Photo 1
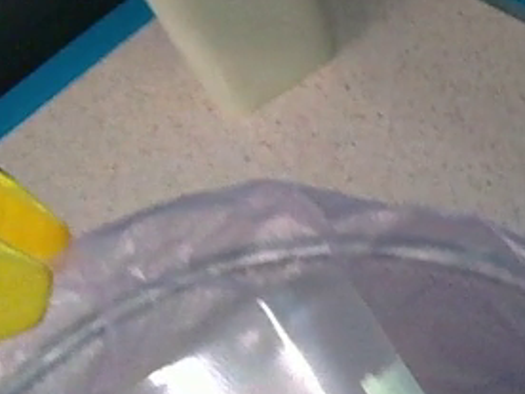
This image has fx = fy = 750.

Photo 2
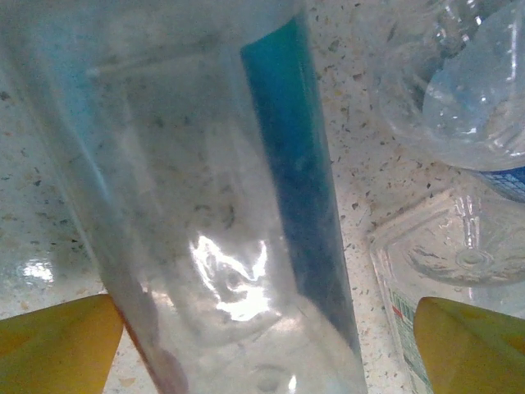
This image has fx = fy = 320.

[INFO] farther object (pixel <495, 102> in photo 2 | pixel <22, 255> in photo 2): Pixel <22, 255> in photo 2
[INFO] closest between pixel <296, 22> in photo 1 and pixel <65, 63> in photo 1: Pixel <296, 22> in photo 1
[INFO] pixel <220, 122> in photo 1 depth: 66.5 centimeters
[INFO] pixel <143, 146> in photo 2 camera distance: 9.9 centimeters
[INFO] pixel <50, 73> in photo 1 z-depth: 78.5 centimeters
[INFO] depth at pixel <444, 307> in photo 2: 8.0 centimeters
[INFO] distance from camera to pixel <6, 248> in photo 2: 9.6 centimeters
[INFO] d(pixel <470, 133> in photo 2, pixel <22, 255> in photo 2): 13.0 centimeters
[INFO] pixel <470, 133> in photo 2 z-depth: 7.6 centimeters
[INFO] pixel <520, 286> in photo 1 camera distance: 19.4 centimeters
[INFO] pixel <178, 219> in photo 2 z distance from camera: 10.7 centimeters
